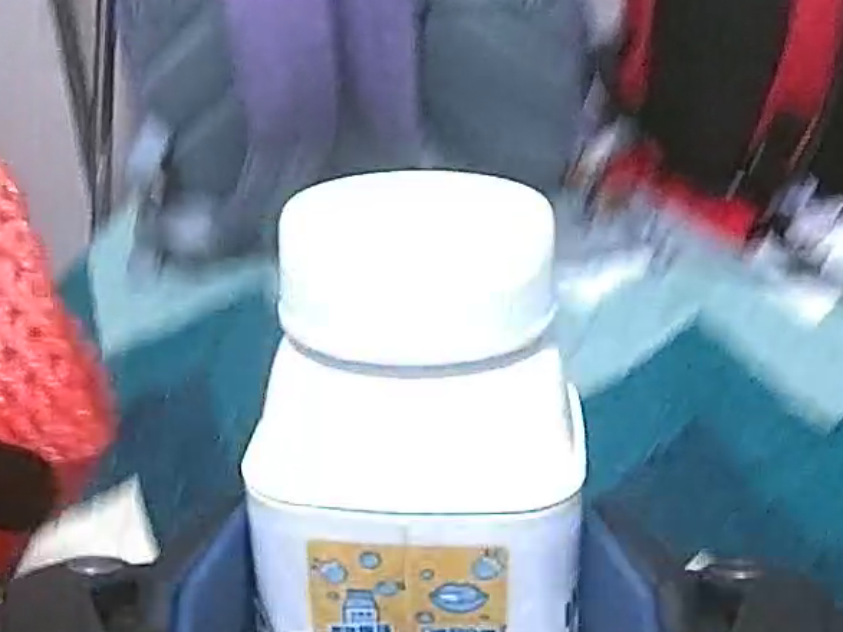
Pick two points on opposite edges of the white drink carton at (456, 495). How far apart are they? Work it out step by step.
Physical size ~ 3.7 cm
Endpoints: (244, 495), (582, 495)
Size in the image = 582 - 244 = 338 px
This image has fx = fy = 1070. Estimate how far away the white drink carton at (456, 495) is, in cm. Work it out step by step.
Depth = focal length * physical size / size in the image = 1070 * 3.7 / 338 = 11.7 cm
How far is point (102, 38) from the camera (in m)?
0.839
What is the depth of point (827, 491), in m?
0.497
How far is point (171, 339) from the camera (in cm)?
66.1
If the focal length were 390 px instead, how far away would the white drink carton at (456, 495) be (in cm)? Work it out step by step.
Depth = focal length * physical size / size in the image = 390 * 3.7 / 338 = 4.3 cm
